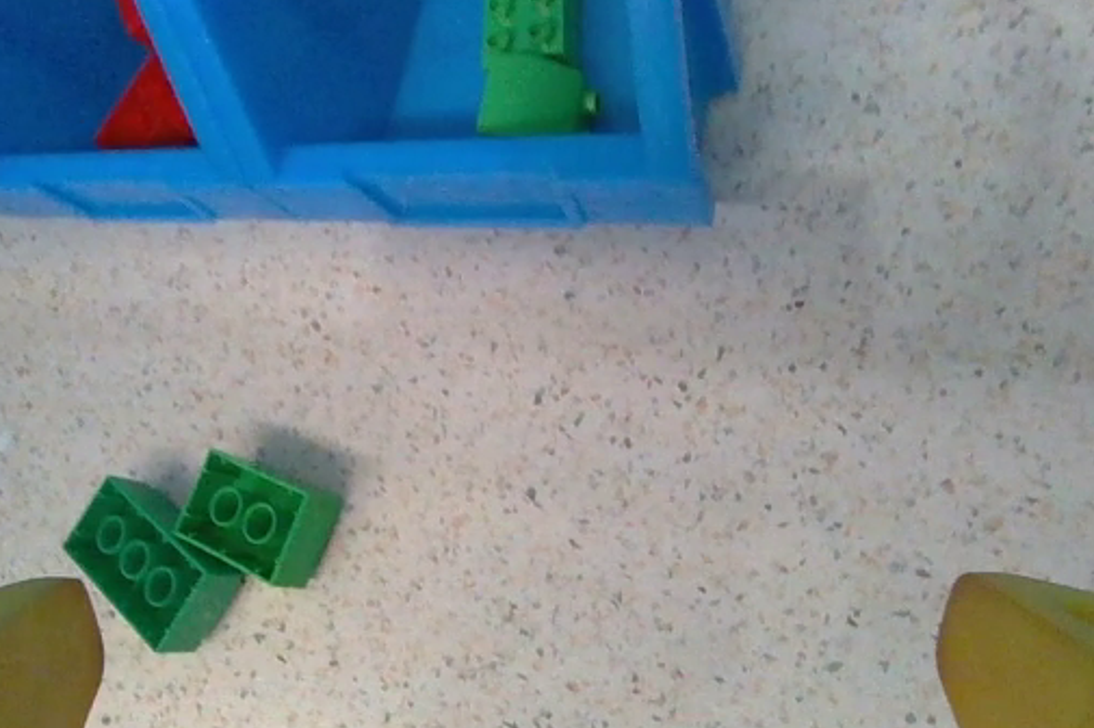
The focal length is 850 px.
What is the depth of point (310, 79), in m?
0.297
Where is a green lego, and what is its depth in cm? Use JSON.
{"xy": [252, 518], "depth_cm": 28.6}
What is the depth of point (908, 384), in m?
0.239
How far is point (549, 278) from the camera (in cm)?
29.5
